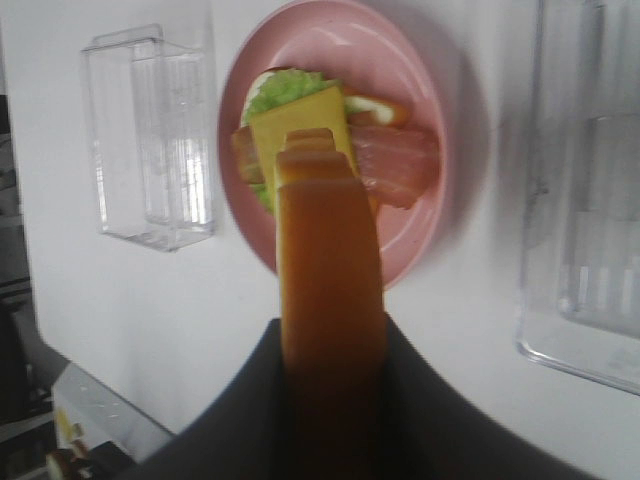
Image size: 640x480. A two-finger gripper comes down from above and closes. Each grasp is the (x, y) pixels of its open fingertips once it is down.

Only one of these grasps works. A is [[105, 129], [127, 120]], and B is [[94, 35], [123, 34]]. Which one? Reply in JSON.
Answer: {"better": "A", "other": "finger_hits_object"}

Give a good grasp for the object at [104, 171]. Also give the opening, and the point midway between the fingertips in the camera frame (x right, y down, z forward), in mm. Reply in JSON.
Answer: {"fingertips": [[102, 140], [126, 141]], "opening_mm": 49, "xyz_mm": [-217, -86, 531]}

